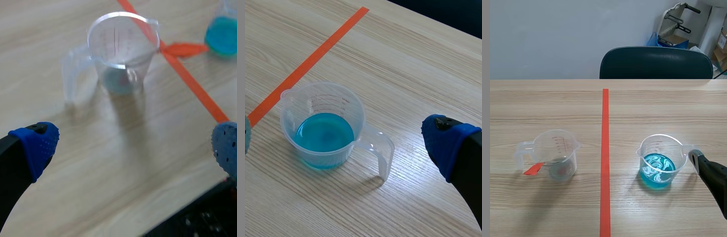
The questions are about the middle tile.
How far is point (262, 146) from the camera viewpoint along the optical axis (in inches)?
11.60

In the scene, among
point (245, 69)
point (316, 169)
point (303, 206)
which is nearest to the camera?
point (303, 206)

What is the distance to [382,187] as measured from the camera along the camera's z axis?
289 millimetres

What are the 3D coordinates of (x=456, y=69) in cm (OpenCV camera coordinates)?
(19.0, -10.0, 43.4)

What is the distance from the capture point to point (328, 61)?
1.297 ft

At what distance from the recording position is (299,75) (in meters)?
0.369

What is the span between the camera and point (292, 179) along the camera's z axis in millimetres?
277

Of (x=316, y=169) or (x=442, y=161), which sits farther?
(x=316, y=169)

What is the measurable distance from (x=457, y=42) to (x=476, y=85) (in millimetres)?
123

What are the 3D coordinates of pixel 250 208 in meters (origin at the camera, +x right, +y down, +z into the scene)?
(-0.139, 0.111, 0.253)

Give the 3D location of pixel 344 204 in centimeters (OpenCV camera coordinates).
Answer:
(-2.5, 11.1, 27.0)

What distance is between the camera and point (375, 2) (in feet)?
1.689

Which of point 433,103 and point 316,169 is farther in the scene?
point 433,103

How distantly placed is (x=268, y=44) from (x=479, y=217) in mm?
430

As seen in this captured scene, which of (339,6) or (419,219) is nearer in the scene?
(419,219)

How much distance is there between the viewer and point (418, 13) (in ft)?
1.692

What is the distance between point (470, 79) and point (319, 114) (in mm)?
312

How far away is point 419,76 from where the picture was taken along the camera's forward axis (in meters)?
0.409

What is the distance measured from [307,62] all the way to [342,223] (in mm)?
277

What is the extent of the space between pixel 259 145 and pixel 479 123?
358 mm

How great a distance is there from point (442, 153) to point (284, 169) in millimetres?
240

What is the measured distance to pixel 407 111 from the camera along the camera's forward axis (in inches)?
14.22

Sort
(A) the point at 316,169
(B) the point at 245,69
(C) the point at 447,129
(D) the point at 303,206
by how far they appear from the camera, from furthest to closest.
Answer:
1. (B) the point at 245,69
2. (A) the point at 316,169
3. (D) the point at 303,206
4. (C) the point at 447,129
